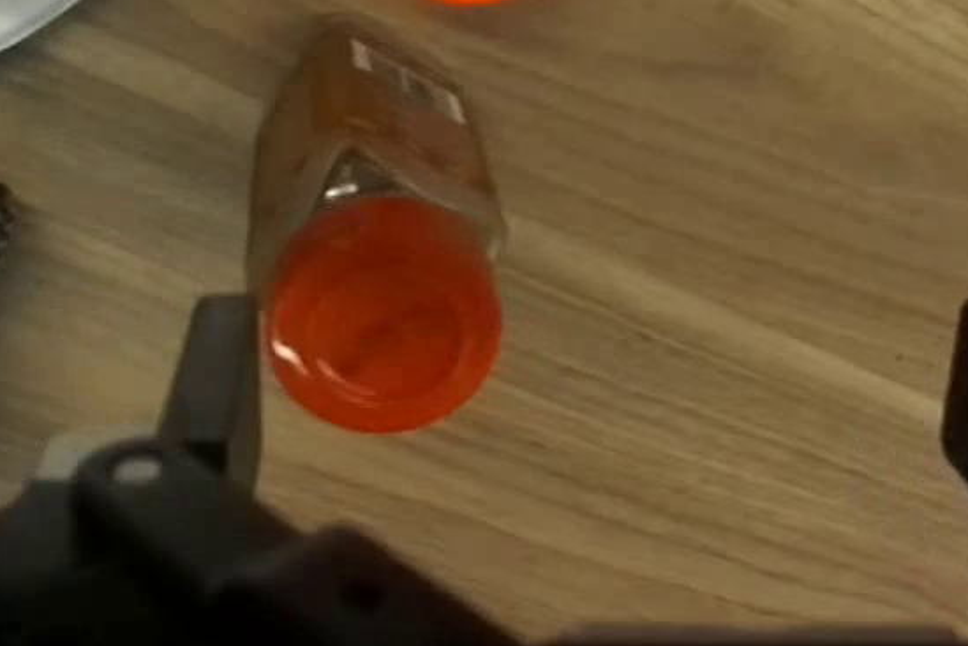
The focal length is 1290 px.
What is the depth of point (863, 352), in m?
0.375
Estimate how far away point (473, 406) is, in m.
0.378
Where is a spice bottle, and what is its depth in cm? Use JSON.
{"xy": [379, 228], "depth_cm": 22.9}
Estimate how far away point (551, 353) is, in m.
0.371
